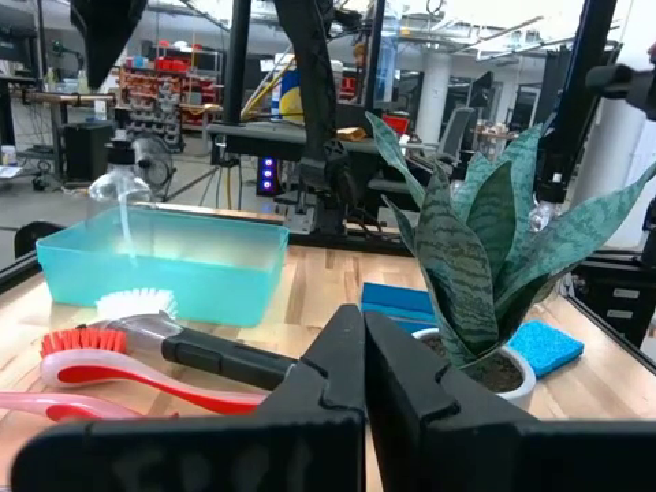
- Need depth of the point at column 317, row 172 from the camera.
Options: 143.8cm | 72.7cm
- 72.7cm
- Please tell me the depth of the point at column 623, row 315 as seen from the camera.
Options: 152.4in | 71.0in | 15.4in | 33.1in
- 33.1in
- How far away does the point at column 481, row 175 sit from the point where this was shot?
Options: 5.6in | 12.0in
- 12.0in
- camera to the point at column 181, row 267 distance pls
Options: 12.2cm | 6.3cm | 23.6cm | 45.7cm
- 45.7cm
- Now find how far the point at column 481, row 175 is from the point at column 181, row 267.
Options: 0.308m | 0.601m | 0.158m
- 0.308m
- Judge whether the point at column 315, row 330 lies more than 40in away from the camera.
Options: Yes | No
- No
